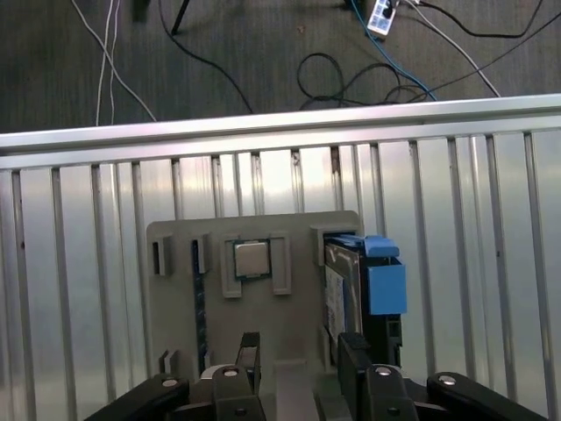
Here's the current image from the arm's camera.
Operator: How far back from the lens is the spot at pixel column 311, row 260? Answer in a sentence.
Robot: I'd say 13.2 inches.
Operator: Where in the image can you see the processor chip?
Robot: column 252, row 259
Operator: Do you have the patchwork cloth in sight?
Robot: No.
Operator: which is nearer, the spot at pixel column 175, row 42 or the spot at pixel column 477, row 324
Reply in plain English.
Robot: The spot at pixel column 477, row 324, by the look of it.
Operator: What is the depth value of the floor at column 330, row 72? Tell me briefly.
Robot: Depth: 47.4 inches.
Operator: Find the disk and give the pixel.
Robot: column 345, row 280
